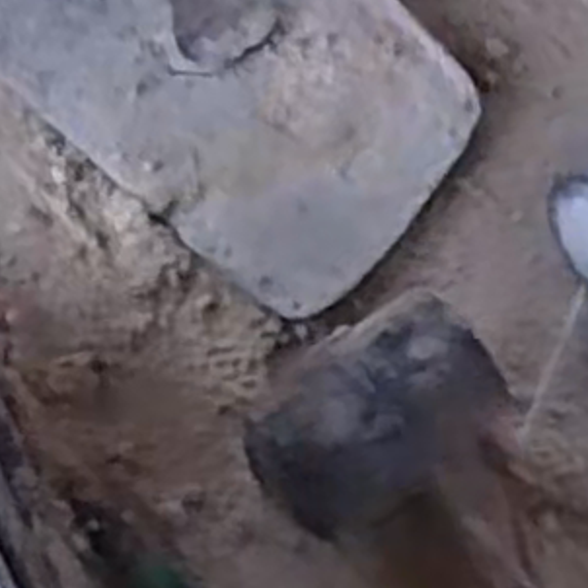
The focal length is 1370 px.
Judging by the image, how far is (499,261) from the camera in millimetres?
553

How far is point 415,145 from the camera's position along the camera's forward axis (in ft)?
1.818

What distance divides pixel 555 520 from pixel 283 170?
173 millimetres

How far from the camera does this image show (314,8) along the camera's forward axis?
0.569 m

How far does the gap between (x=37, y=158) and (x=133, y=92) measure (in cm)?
4.8

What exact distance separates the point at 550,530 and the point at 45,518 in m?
0.191

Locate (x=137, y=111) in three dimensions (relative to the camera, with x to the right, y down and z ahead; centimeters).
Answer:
(-6.5, -7.5, 55.8)

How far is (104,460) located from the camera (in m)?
0.523

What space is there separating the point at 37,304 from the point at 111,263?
0.033m

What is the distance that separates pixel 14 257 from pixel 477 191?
0.620ft

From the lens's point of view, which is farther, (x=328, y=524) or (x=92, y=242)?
(x=92, y=242)

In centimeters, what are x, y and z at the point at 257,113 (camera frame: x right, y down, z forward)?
(-1.5, -7.4, 56.0)

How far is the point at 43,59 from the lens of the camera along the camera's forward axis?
0.564 metres

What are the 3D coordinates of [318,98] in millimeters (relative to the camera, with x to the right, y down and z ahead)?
(10, -81, 562)

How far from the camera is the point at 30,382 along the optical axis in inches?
20.59

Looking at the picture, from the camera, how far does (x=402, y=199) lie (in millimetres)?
548

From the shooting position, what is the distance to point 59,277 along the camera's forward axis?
0.542 meters

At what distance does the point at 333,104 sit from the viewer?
0.561m

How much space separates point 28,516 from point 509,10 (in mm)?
284
